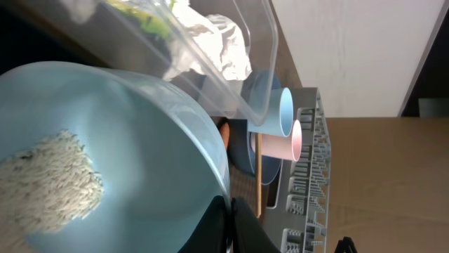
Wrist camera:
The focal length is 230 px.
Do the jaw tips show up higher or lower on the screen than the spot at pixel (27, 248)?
higher

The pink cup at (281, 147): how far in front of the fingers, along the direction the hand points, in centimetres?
26.8

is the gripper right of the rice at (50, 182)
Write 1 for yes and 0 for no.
1

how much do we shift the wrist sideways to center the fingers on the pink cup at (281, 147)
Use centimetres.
right 9.6

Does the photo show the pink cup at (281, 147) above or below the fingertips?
above

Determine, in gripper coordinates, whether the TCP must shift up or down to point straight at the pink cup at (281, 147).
down

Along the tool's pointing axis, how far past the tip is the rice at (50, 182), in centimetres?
3.3

